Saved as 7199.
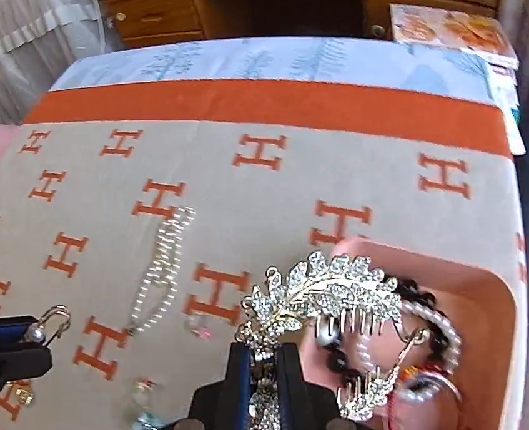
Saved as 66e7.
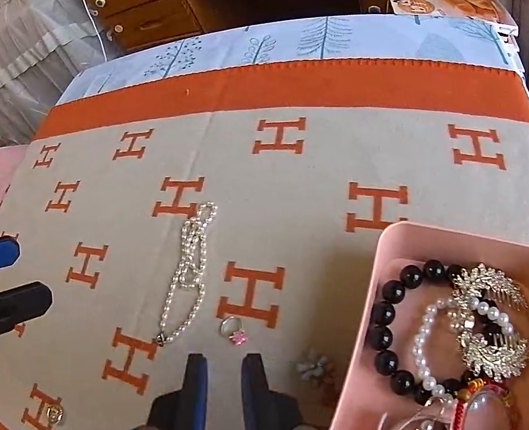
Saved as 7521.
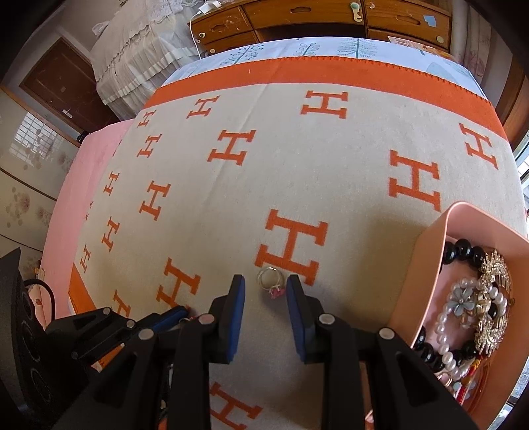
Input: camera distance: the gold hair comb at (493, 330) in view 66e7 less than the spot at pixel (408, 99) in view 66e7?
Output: Yes.
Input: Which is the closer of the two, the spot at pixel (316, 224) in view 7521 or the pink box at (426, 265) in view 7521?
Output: Checking the spot at pixel (316, 224) in view 7521 against the pink box at (426, 265) in view 7521, the one with less depth is the pink box at (426, 265) in view 7521.
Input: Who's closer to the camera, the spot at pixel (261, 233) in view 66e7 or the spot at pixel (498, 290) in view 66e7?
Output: When the spot at pixel (261, 233) in view 66e7 and the spot at pixel (498, 290) in view 66e7 are compared by distance to the camera, the closer is the spot at pixel (498, 290) in view 66e7.
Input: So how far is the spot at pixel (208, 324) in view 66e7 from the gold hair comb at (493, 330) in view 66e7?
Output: The estimated distance from the gold hair comb at (493, 330) in view 66e7 to the spot at pixel (208, 324) in view 66e7 is 0.193 meters.
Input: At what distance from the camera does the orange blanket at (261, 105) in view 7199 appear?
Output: The orange blanket at (261, 105) in view 7199 is at a depth of 0.409 meters.
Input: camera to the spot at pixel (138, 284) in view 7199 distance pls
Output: Along the camera's viewing axis, the spot at pixel (138, 284) in view 7199 is 0.309 meters out.
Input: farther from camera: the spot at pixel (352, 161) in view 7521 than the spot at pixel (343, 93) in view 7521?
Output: No.
